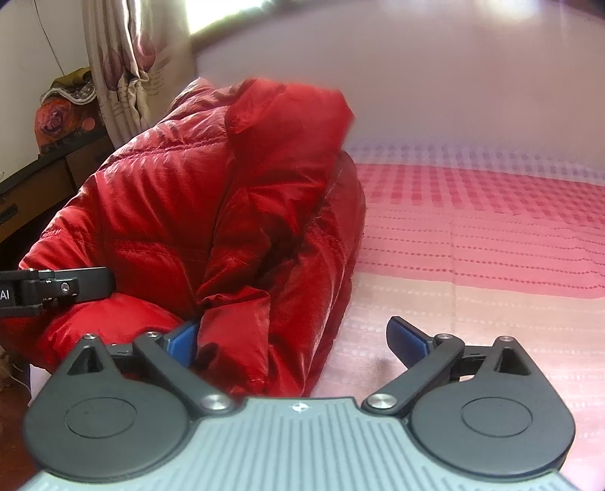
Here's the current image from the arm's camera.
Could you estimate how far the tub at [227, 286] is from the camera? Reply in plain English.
The camera can't see the tub from here.

In this image, is the pink checked bedspread at [473, 242] over 10 cm away from the camera?
yes

Find the distance between the spot at [460, 108] and the camera. Reply in plain English.
The camera is 39.4 cm from the spot at [460, 108].

Point to the jacket, then give the depth in cm.
[182, 212], 15.8 cm

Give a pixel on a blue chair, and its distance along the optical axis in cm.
I don't see the blue chair anywhere in the frame.

